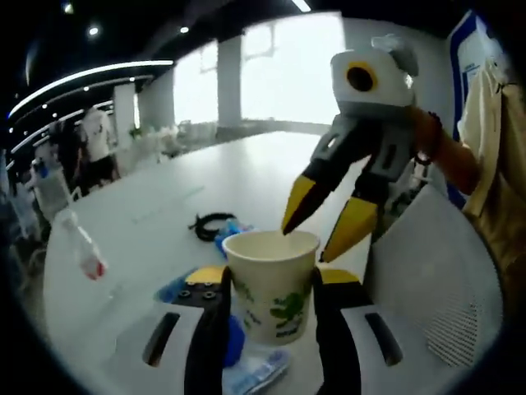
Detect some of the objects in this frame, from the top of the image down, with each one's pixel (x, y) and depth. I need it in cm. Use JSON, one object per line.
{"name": "white mesh chair", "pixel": [193, 137], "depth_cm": 252.1}
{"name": "white mesh chair", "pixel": [144, 148], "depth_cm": 172.1}
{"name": "blue plastic packet", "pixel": [233, 226], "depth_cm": 33.9}
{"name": "black coiled cable", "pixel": [205, 234], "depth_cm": 36.7}

